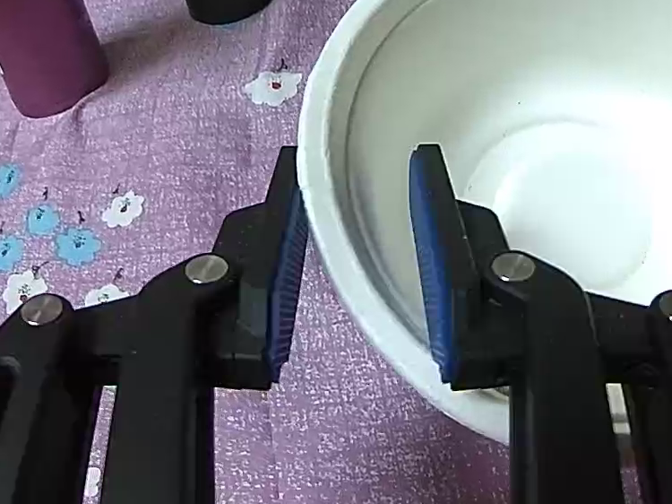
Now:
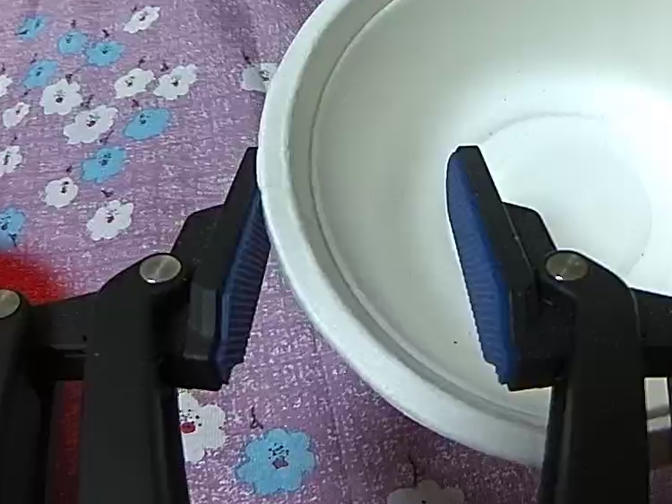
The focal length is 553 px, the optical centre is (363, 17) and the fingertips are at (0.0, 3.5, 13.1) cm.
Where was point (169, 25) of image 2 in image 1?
[153, 229]
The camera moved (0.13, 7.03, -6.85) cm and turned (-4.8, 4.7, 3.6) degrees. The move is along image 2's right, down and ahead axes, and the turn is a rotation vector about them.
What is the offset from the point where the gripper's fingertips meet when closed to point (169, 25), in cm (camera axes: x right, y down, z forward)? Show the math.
Same point in image 1: (153, 229)
Lens distortion: too large to triangulate
Depth ≈ 27.0 cm
Right of the camera ≈ -9.9 cm
Down from the camera ≈ 0.4 cm
Offset = (right, down, depth) - fingertips = (-9.9, 0.4, 27.0) - (0.0, 3.5, 13.1) = (-9.9, -3.1, 13.9) cm
Is that point where the fingertips would close? no
